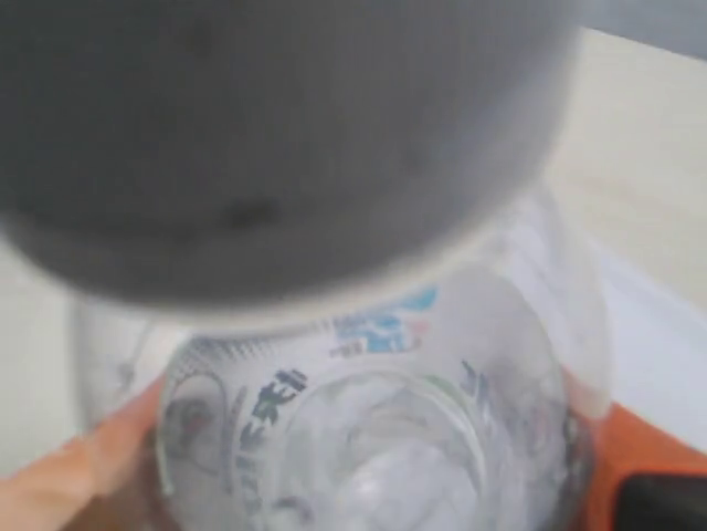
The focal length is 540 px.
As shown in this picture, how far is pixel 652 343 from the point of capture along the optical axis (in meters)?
0.314

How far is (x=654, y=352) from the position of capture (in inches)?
12.23

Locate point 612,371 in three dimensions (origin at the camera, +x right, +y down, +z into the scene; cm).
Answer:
(14.6, 7.2, 30.7)

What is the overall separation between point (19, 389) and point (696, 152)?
19.98 inches

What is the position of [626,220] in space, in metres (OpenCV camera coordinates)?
(0.185, -0.015, 0.370)

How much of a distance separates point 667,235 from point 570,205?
6.2 centimetres

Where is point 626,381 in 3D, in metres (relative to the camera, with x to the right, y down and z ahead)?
(0.152, 0.076, 0.304)

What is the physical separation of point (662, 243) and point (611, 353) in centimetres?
9.3

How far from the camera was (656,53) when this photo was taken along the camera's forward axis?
467 mm

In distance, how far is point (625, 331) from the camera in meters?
0.321

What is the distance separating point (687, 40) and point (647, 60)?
91mm

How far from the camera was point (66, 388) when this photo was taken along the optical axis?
373 millimetres

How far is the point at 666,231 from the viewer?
0.361m

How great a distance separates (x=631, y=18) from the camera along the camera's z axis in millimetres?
539

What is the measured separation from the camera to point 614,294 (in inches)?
13.17

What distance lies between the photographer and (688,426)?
0.283 metres
